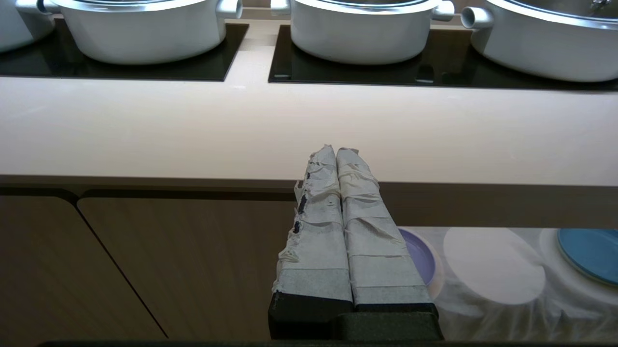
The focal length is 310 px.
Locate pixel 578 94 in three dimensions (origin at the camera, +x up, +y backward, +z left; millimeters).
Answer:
(158, -583, -505)

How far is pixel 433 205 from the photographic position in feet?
1.395

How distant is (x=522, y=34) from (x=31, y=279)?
1.003 meters

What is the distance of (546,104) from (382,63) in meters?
0.303

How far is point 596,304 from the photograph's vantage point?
2.378ft

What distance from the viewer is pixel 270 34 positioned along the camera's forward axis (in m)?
0.771

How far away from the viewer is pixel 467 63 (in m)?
0.674

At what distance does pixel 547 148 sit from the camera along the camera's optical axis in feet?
1.501

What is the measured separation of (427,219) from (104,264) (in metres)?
0.511

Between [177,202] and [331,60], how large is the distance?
425 millimetres

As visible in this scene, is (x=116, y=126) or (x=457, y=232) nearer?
(x=116, y=126)

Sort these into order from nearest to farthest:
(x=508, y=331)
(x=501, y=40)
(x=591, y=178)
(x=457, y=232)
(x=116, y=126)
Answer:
(x=591, y=178)
(x=116, y=126)
(x=501, y=40)
(x=508, y=331)
(x=457, y=232)

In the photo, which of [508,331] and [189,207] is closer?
[189,207]

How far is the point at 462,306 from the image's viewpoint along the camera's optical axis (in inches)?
28.33

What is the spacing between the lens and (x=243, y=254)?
484 mm

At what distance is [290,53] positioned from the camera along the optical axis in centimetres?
68.6

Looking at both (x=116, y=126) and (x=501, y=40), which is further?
(x=501, y=40)

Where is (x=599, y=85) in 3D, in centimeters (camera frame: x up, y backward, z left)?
(18.4, -61.3, -57.3)

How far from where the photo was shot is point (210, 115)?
49.7cm

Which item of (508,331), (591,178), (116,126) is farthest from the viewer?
(508,331)

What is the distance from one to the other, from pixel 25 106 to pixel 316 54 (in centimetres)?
52.3

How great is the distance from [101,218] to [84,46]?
0.384 meters

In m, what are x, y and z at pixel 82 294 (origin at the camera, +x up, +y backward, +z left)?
(-0.217, -0.578, 0.422)
